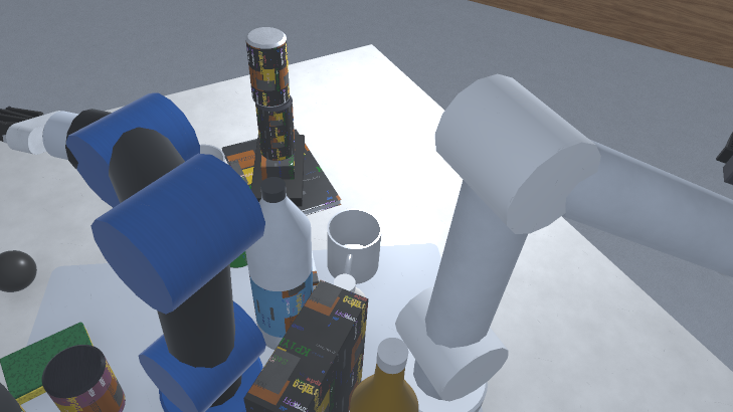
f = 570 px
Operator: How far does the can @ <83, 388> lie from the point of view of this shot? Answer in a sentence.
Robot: The can @ <83, 388> has a depth from the camera of 70.8 centimeters.
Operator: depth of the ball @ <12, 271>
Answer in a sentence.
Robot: The photo places the ball @ <12, 271> at a depth of 89.1 centimeters.
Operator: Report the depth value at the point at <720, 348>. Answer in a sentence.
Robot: The point at <720, 348> lies at roughly 198.8 centimeters from the camera.
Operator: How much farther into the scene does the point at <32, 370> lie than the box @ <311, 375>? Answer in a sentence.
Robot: The point at <32, 370> is farther from the camera than the box @ <311, 375> by 20.5 centimeters.
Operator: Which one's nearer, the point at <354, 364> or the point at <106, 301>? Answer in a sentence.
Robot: Of the point at <354, 364> and the point at <106, 301>, the shallower in depth is the point at <354, 364>.
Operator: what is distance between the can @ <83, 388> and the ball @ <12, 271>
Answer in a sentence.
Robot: The ball @ <12, 271> lies at a distance from the can @ <83, 388> of about 29.8 centimeters.
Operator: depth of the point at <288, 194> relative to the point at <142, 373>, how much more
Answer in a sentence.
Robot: Along the optical axis, the point at <288, 194> is offset behind the point at <142, 373> by 22.3 centimeters.
